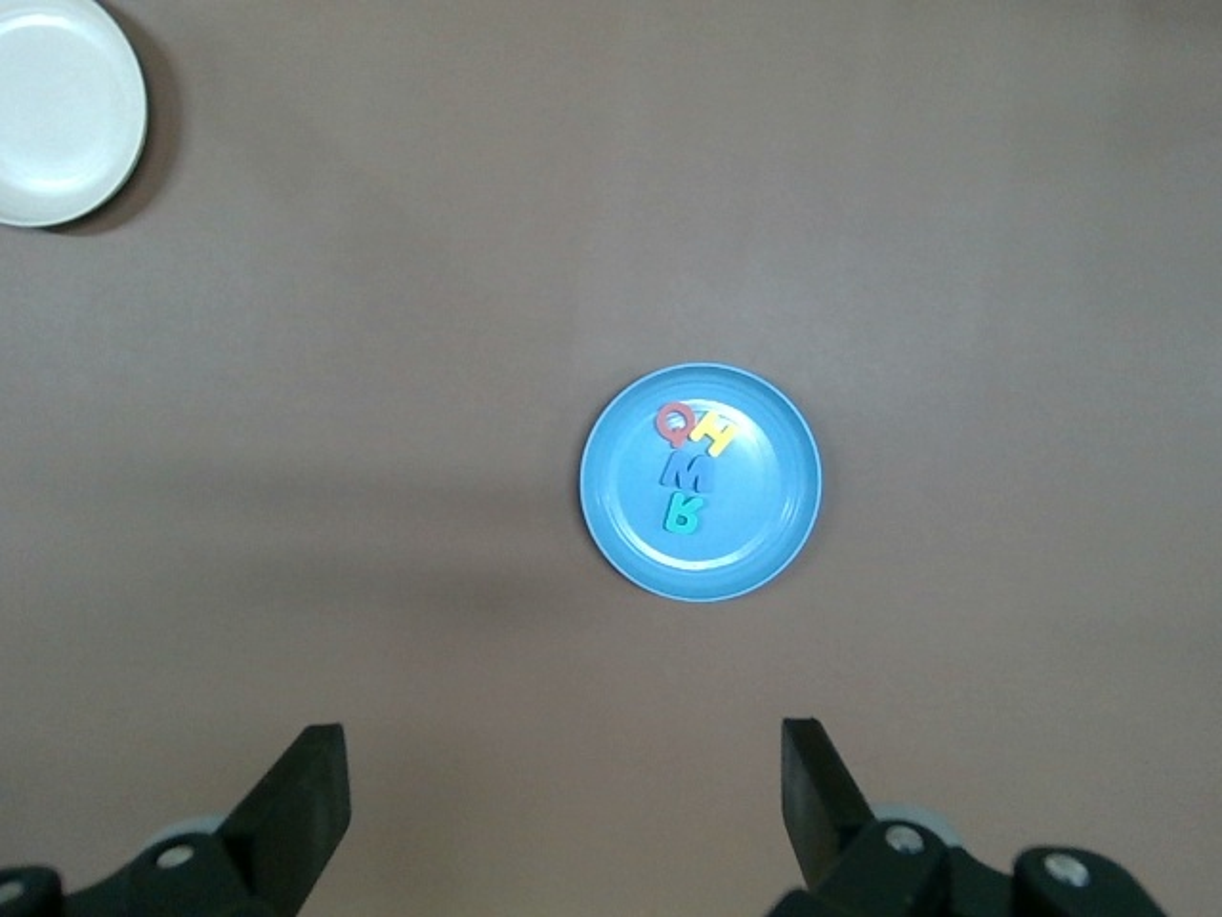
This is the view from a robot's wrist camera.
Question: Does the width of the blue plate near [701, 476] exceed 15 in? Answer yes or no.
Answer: no

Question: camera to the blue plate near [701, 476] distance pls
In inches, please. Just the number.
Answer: 24.5

